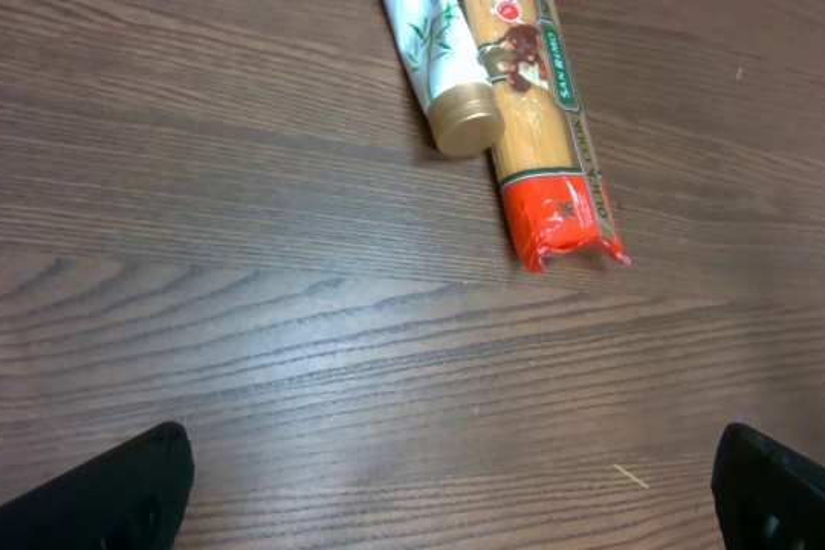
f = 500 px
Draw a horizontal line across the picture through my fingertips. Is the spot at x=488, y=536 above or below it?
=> Below.
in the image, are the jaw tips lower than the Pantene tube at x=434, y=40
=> Yes.
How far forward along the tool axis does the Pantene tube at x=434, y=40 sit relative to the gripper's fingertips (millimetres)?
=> 298
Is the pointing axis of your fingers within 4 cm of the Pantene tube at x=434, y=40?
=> No.
